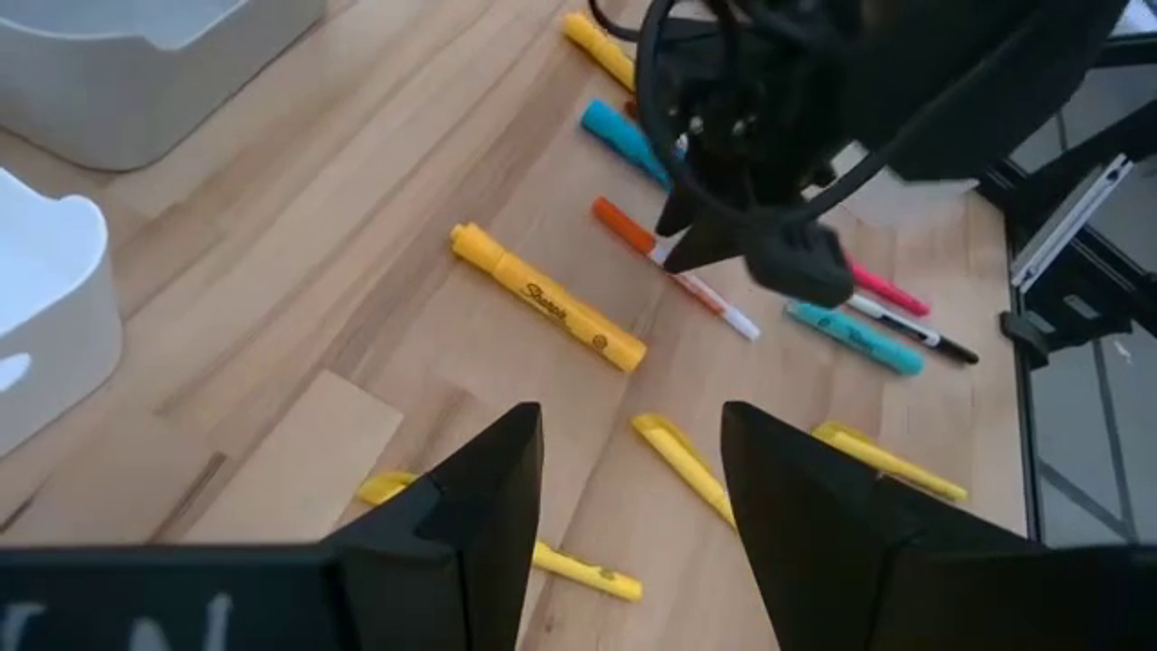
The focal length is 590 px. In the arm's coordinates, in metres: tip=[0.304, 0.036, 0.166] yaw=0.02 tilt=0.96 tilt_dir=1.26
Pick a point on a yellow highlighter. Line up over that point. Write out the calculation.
Yellow highlighter: pixel (657, 427)
Going straight down, the gripper lands at: (431, 568)
Gap right in the image ≈ 0.107 m
Gap up in the image ≈ 0.076 m
Image right, in the arm's axes = (cos(yaw), sin(yaw)) = (cos(0.02), sin(0.02)) = (1.000, 0.020)
Image up, in the arm's axes = (-sin(yaw), cos(yaw)) = (-0.020, 1.000)
Move = gap right × image right + gap up × image up = 0.107 × (1.000, 0.020) + 0.076 × (-0.020, 1.000) = (0.105, 0.078) m
New position = tip + move = (0.304, 0.036) + (0.105, 0.078) = (0.409, 0.114) m
Distance to move = √(0.105² + 0.078²) = 0.131 m
Already lined up (within 0.02 m)? 0.131 ≥ 0.02, so no
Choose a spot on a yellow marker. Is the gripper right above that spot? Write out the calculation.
Yellow marker: pixel (588, 326)
Going straight down, the gripper lands at: (431, 568)
Gap right in the image ≈ 0.063 m
Gap up in the image ≈ 0.124 m
Image right, in the arm's axes = (cos(yaw), sin(yaw)) = (cos(0.02), sin(0.02)) = (1.000, 0.020)
Image up, in the arm's axes = (-sin(yaw), cos(yaw)) = (-0.020, 1.000)
Move = gap right × image right + gap up × image up = 0.063 × (1.000, 0.020) + 0.124 × (-0.020, 1.000) = (0.061, 0.125) m
New position = tip + move = (0.304, 0.036) + (0.061, 0.125) = (0.365, 0.161) m
Distance to move = √(0.061² + 0.125²) = 0.139 m
Lined up (within 0.02 m)? 0.139 ≥ 0.02, so no
